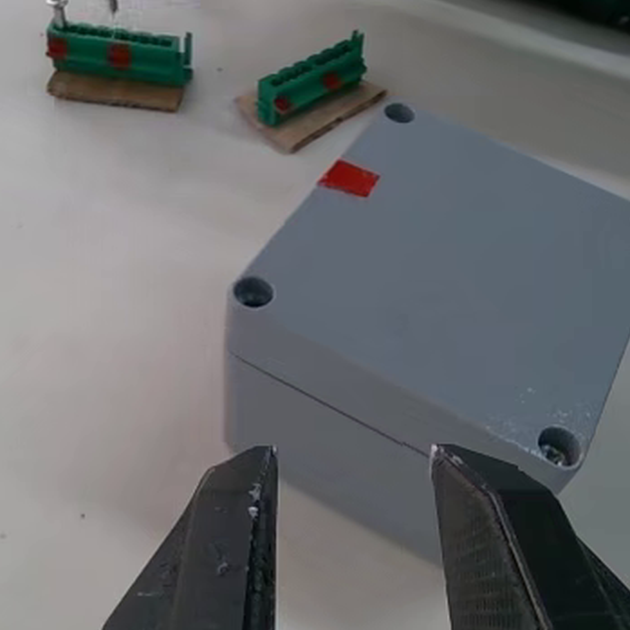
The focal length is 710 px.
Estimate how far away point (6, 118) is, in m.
0.228
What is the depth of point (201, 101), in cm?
24.3
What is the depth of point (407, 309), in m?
0.134
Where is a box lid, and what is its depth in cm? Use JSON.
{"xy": [464, 278], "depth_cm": 14.0}
